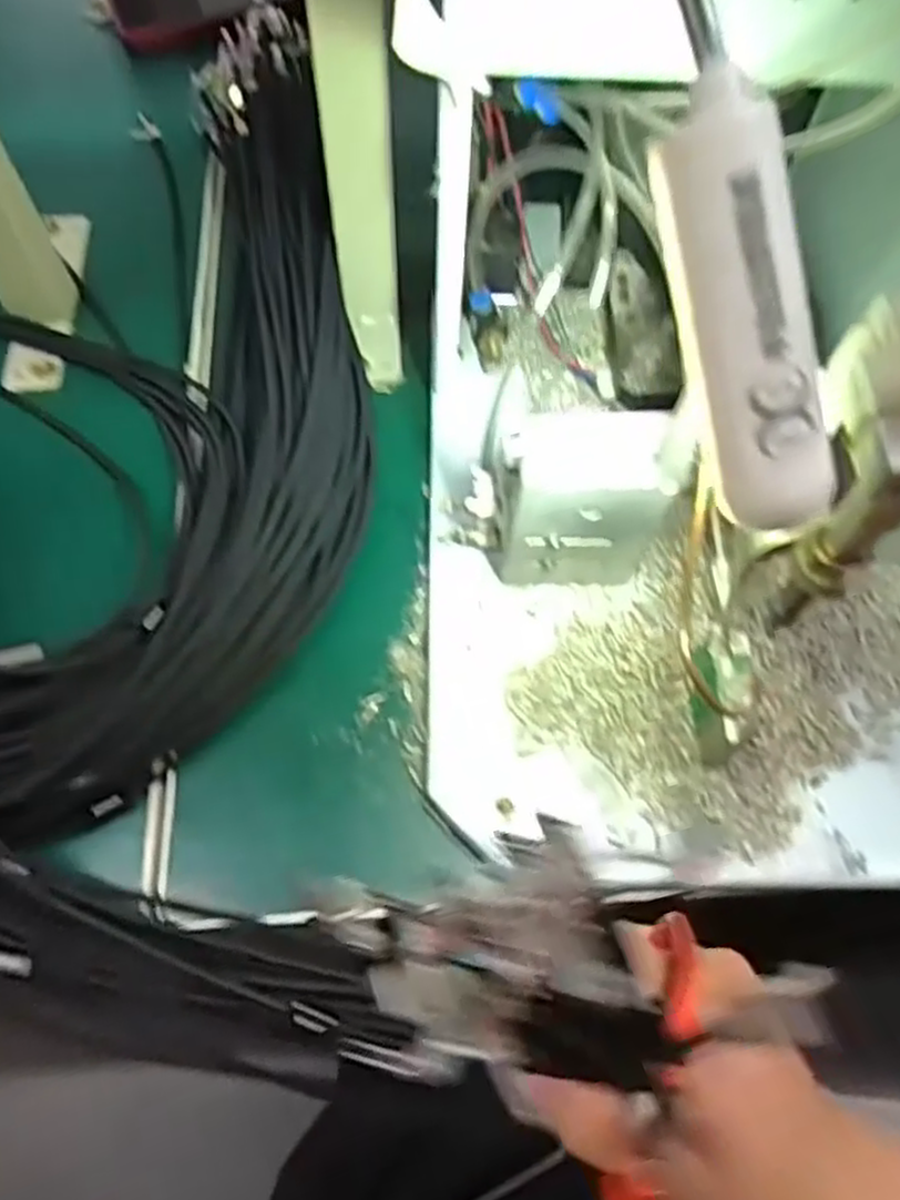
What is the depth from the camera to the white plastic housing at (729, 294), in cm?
16.6
